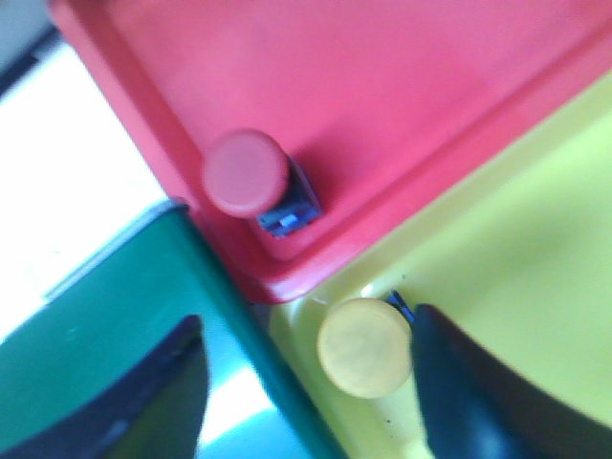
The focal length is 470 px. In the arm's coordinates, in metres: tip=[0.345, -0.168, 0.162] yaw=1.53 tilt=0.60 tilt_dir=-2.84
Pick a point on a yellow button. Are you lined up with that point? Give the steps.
Yellow button: pixel (364, 335)
Going straight down, the gripper lands at: (355, 335)
Offset right in the picture ≈ 0.003 m
Offset up in the picture ≈ 0.000 m
Picture right, in the arm's axes = (cos(yaw), sin(yaw)) = (cos(1.53), sin(1.53)) = (0.041, 0.999)
Picture up, in the arm's axes = (-sin(yaw), cos(yaw)) = (-0.999, 0.041)
Move = offset right * picture right + offset up * picture up = 0.003 * (0.041, 0.999) + 0.000 * (-0.999, 0.041) = (0.000, 0.003) m
Goal = tip + move = (0.345, -0.168) + (0.000, 0.003) = (0.345, -0.165) m
Length of the move = sqrt(0.000^2 + 0.003^2) = 0.003 m
Lined up (within 0.02 m)? 0.003 < 0.02, so yes
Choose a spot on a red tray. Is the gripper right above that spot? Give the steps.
Red tray: pixel (389, 98)
Going straight down, the gripper lands at: (355, 335)
Offset right in the picture ≈ 0.016 m
Offset up in the picture ≈ 0.128 m
Picture right, in the arm's axes = (cos(yaw), sin(yaw)) = (cos(1.53), sin(1.53)) = (0.041, 0.999)
Picture up, in the arm's axes = (-sin(yaw), cos(yaw)) = (-0.999, 0.041)
Move = offset right * picture right + offset up * picture up = 0.016 * (0.041, 0.999) + 0.128 * (-0.999, 0.041) = (-0.127, 0.021) m
Goal = tip + move = (0.345, -0.168) + (-0.127, 0.021) = (0.218, -0.147) m
Length of the move = sqrt((-0.127)^2 + 0.021^2) = 0.129 m
Lined up (within 0.02 m)? 0.129 >= 0.02, so no
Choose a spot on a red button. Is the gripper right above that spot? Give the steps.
Red button: pixel (247, 164)
Going straight down, the gripper lands at: (355, 335)
Offset right in the picture ≈ -0.042 m
Offset up in the picture ≈ 0.070 m
Picture right, in the arm's axes = (cos(yaw), sin(yaw)) = (cos(1.53), sin(1.53)) = (0.041, 0.999)
Picture up, in the arm's axes = (-sin(yaw), cos(yaw)) = (-0.999, 0.041)
Move = offset right * picture right + offset up * picture up = -0.042 * (0.041, 0.999) + 0.070 * (-0.999, 0.041) = (-0.072, -0.039) m
Goal = tip + move = (0.345, -0.168) + (-0.072, -0.039) = (0.273, -0.207) m
Length of the move = sqrt((-0.072)^2 + (-0.039)^2) = 0.082 m
Lined up (within 0.02 m)? 0.082 >= 0.02, so no
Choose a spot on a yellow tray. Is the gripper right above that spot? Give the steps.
Yellow tray: pixel (509, 252)
Going straight down, the gripper lands at: (355, 335)
Offset right in the picture ≈ 0.070 m
Offset up in the picture ≈ 0.039 m
Picture right, in the arm's axes = (cos(yaw), sin(yaw)) = (cos(1.53), sin(1.53)) = (0.041, 0.999)
Picture up, in the arm's axes = (-sin(yaw), cos(yaw)) = (-0.999, 0.041)
Move = offset right * picture right + offset up * picture up = 0.070 * (0.041, 0.999) + 0.039 * (-0.999, 0.041) = (-0.036, 0.072) m
Goal = tip + move = (0.345, -0.168) + (-0.036, 0.072) = (0.309, -0.096) m
Length of the move = sqrt((-0.036)^2 + 0.072^2) = 0.080 m
Lined up (within 0.02 m)? 0.080 >= 0.02, so no
